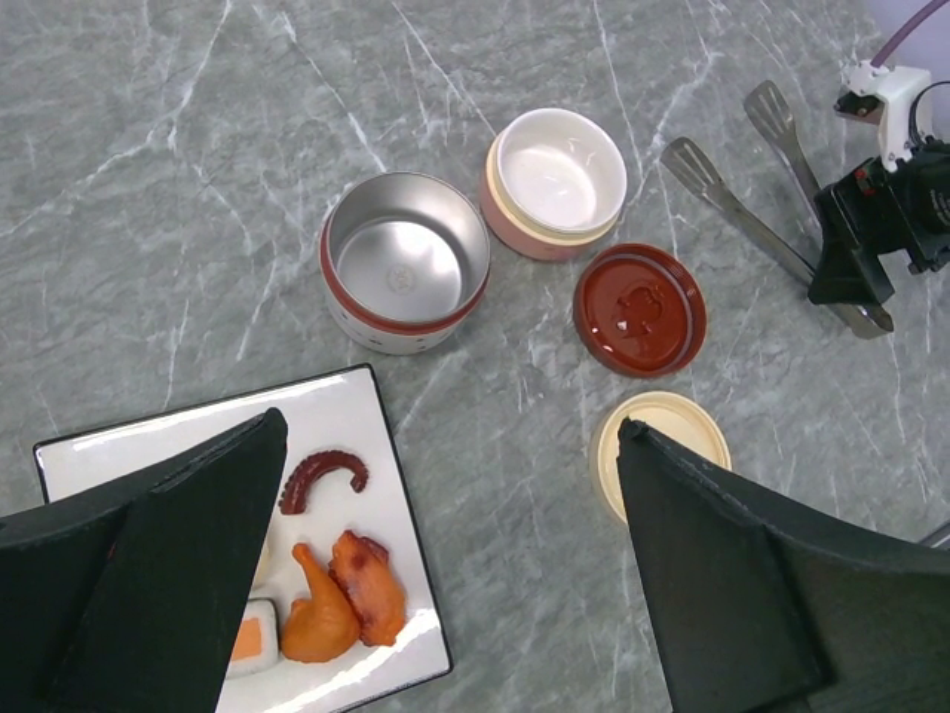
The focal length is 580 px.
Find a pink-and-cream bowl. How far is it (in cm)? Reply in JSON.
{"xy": [404, 241], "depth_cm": 44.5}
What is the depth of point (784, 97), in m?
0.61
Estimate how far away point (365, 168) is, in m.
0.48
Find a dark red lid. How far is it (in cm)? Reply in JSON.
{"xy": [639, 300], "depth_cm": 50.2}
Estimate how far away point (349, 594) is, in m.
0.37
